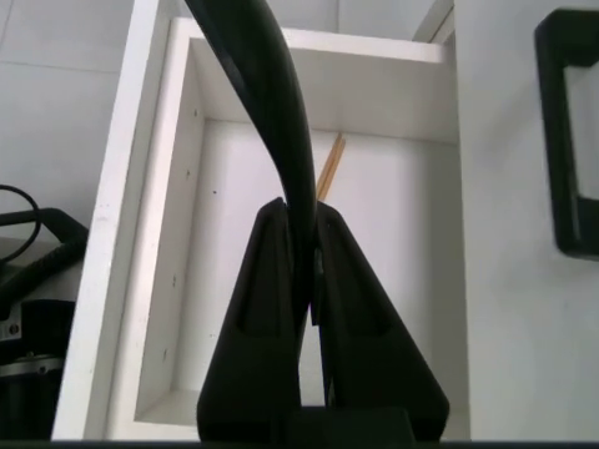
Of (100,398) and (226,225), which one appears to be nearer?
(100,398)

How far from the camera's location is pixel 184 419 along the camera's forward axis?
28.1cm

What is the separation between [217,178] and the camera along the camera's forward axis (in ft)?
1.415

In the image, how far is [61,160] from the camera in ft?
2.598

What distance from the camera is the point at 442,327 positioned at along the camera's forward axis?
0.408m

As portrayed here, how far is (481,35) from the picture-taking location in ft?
0.873

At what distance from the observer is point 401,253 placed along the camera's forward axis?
0.422 meters

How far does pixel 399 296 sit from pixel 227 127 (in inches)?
9.99

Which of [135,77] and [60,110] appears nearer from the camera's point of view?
[135,77]

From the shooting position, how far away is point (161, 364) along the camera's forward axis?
326mm

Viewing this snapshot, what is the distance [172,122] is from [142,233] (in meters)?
0.089

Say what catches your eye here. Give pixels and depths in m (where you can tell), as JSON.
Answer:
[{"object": "spoon", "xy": [270, 92]}, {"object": "drawer", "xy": [162, 213], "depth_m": 0.287}]

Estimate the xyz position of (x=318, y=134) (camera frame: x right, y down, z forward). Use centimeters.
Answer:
(2.0, -9.9, 44.9)

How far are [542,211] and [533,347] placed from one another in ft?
0.203

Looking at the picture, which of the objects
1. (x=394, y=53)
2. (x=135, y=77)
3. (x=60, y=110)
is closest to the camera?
(x=135, y=77)

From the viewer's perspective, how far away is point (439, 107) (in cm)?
39.7

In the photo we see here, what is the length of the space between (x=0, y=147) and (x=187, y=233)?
66.6cm

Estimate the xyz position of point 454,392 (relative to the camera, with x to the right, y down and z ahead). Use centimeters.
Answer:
(14.6, 15.9, 39.5)
